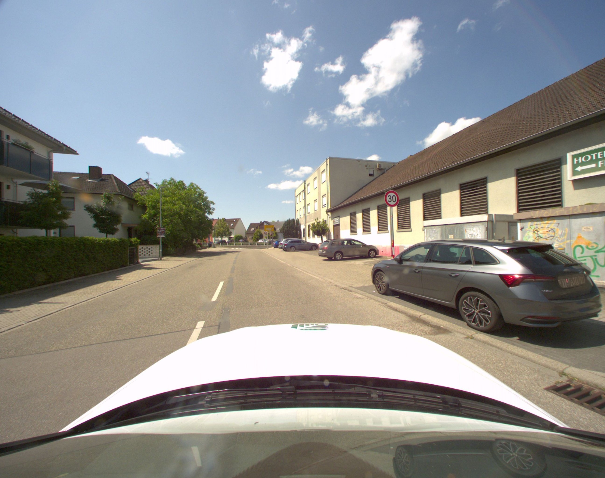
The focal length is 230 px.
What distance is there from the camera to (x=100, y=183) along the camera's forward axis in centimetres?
2397

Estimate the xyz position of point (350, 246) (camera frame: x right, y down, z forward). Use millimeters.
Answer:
(3088, 593, 15947)

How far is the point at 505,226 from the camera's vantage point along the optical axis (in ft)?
27.3

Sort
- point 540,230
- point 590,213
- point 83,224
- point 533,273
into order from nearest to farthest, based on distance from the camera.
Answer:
point 533,273 → point 590,213 → point 540,230 → point 83,224

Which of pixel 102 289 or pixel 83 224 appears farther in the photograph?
pixel 83 224

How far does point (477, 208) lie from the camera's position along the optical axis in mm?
10689

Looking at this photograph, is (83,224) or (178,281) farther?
(83,224)

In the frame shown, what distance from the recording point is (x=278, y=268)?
1217cm

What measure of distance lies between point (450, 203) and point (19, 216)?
20033 mm

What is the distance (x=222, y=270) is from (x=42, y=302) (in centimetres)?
642

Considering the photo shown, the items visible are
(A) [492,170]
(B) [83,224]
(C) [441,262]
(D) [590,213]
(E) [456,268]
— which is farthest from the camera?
(B) [83,224]

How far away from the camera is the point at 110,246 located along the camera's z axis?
12977 mm

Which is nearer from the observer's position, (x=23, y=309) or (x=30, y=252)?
(x=23, y=309)

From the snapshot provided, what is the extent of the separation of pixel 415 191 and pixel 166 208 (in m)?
23.9

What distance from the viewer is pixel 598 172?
6870 millimetres

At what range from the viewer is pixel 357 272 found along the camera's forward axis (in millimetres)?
9909

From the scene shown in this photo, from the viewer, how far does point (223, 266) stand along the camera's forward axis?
44.4 feet

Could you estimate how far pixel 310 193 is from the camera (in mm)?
36379

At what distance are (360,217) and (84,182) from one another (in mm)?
28628

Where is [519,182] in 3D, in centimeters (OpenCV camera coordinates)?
(851, -217, 906)

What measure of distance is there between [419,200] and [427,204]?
539 millimetres

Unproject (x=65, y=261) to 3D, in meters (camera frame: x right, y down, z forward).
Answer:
(-10.26, 1.01, 9.64)

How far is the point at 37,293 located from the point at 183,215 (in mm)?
18748
